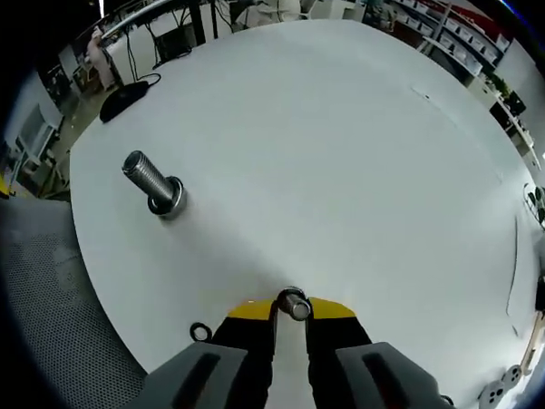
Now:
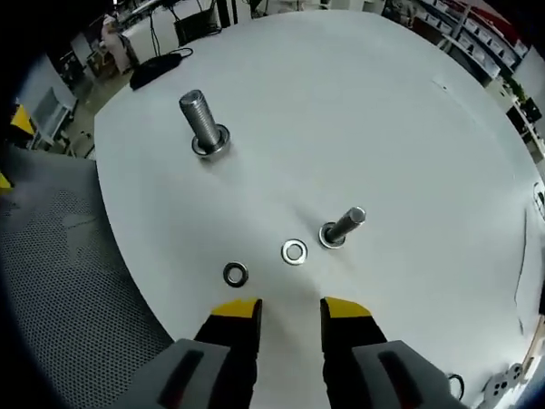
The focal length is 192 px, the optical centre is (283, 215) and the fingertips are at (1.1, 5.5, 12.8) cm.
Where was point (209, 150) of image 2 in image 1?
[166, 206]
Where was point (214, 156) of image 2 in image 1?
[172, 212]
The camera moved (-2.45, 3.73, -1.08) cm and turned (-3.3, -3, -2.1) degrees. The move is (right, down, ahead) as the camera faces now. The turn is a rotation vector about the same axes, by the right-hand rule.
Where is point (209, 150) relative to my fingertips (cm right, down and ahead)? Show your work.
Same point in image 1: (166, 206)
Lens distortion: too large to triangulate
Depth by eye ≈ 14.9 cm
Right of the camera ≈ -6.3 cm
Down from the camera ≈ -5.6 cm
Offset = (right, down, depth) - fingertips = (-6.3, -5.6, 14.9) - (1.1, 5.5, 12.8) = (-7.4, -11.1, 2.1) cm
If I closed now, would that point be between the fingertips? no
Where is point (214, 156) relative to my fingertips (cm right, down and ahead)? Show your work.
Same point in image 1: (172, 212)
Lens distortion: too large to triangulate
Depth by eye ≈ 15.3 cm
Right of the camera ≈ -5.9 cm
Down from the camera ≈ -5.1 cm
Offset = (right, down, depth) - fingertips = (-5.9, -5.1, 15.3) - (1.1, 5.5, 12.8) = (-7.0, -10.6, 2.5) cm
If I closed now, would that point be between the fingertips? no
